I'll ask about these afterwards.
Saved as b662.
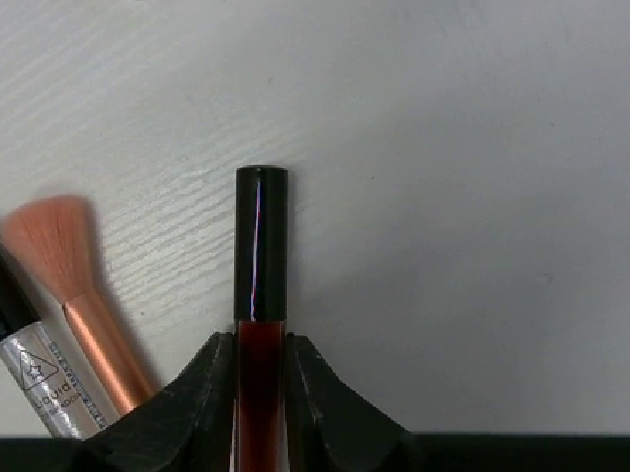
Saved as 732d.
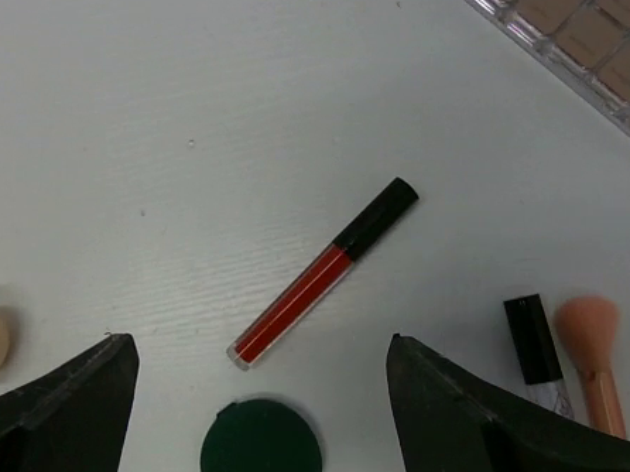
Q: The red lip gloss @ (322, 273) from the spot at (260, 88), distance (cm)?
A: 8.9 centimetres
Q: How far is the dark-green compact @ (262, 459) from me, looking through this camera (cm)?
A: 22.7 centimetres
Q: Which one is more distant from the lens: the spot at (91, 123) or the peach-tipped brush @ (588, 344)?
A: The spot at (91, 123)
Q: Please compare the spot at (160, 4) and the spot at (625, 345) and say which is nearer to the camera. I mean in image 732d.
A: The spot at (625, 345)
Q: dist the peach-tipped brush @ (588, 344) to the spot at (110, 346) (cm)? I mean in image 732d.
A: 18.1 centimetres
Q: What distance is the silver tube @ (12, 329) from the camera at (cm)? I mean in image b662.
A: 14.0 centimetres
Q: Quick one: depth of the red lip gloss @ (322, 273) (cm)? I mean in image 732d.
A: 23.2 centimetres
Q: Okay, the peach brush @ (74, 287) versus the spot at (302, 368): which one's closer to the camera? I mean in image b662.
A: The spot at (302, 368)
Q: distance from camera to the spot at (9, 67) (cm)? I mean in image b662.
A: 14.7 centimetres
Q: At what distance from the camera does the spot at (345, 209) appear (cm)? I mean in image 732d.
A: 24.3 centimetres
